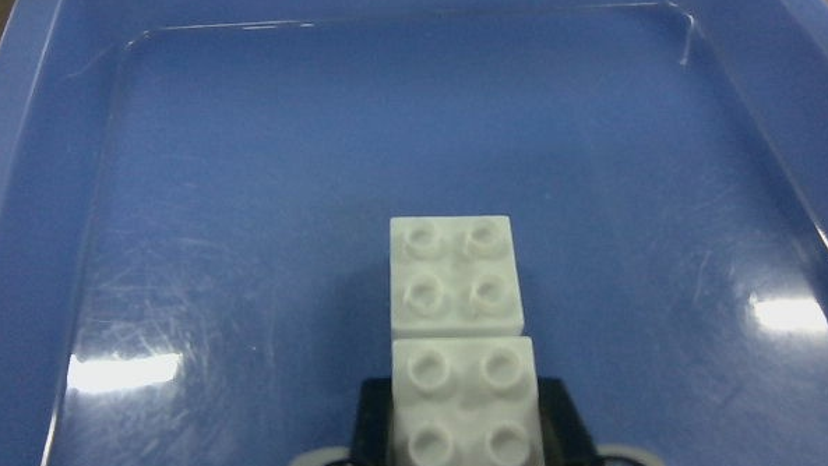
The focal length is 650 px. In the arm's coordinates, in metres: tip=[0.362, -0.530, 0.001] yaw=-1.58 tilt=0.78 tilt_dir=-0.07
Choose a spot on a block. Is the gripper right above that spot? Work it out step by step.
Block: pixel (454, 272)
Spot straight below the gripper: (464, 423)
Error right in the image ≈ -0.002 m
Error up in the image ≈ 0.029 m
Image right, in the arm's axes = (cos(yaw), sin(yaw)) = (cos(-1.58), sin(-1.58)) = (-0.009, -1.000)
Image up, in the arm's axes = (-sin(yaw), cos(yaw)) = (1.000, -0.009)
Move = error right · image right + error up · image up = -0.002 · (-0.009, -1.000) + 0.029 · (1.000, -0.009) = (0.029, 0.002) m
Target = tip + move = (0.362, -0.530) + (0.029, 0.002) = (0.391, -0.528) m
Length of the move = √(0.029² + 0.002²) = 0.029 m
Lined up (within 0.02 m)? 0.029 ≥ 0.02, so no
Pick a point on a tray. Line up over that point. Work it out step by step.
Tray: pixel (218, 101)
Spot straight below the gripper: (464, 423)
Error right in the image ≈ -0.078 m
Error up in the image ≈ 0.108 m
Image right, in the arm's axes = (cos(yaw), sin(yaw)) = (cos(-1.58), sin(-1.58)) = (-0.009, -1.000)
Image up, in the arm's axes = (-sin(yaw), cos(yaw)) = (1.000, -0.009)
Move = error right · image right + error up · image up = -0.078 · (-0.009, -1.000) + 0.108 · (1.000, -0.009) = (0.109, 0.077) m
Target = tip + move = (0.362, -0.530) + (0.109, 0.077) = (0.471, -0.453) m
Length of the move = √(0.109² + 0.077²) = 0.133 m
Lined up already (within 0.02 m)? 0.133 ≥ 0.02, so no
